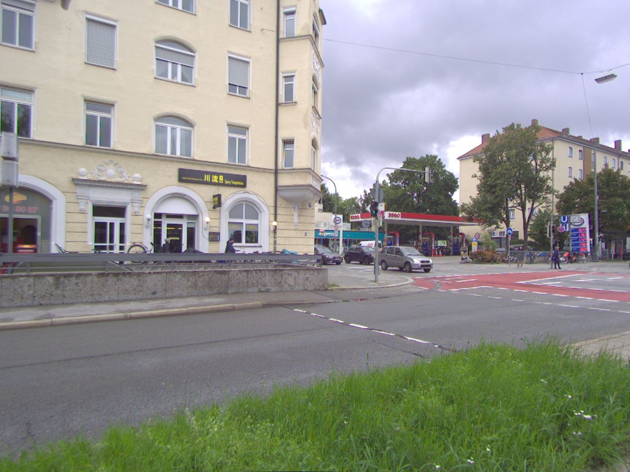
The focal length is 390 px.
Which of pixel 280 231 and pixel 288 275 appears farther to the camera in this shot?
pixel 280 231

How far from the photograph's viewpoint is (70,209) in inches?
631

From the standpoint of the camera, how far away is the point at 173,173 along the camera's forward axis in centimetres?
1836

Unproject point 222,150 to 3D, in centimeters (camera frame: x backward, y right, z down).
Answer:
(-1974, -478, -420)

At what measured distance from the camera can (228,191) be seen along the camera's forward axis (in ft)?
65.1

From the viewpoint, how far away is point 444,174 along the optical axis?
74.7 meters

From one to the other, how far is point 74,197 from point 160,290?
29.6 ft

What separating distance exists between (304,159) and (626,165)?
72983mm

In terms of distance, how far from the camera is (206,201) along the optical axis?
19.2 metres

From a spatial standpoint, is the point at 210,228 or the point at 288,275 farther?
the point at 210,228

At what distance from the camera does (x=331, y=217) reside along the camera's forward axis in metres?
53.2

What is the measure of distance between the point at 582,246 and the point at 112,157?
150 ft

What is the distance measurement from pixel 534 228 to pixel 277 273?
51.5 m

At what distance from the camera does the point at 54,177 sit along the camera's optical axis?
1571 centimetres

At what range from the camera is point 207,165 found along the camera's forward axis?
63.2 feet

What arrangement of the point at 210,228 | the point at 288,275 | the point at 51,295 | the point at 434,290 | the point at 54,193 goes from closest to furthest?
the point at 51,295, the point at 288,275, the point at 434,290, the point at 54,193, the point at 210,228

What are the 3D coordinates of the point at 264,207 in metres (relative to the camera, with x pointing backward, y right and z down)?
(-20.94, -2.75, -1.50)

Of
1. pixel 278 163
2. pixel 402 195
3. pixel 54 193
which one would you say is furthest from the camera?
pixel 402 195

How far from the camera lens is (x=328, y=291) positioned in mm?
12056

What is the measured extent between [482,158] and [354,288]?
121ft

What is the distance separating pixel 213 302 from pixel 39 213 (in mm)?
11283

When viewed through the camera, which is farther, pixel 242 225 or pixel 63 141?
pixel 242 225

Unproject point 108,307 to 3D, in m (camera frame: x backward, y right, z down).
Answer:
(-8.48, -4.64, 1.55)
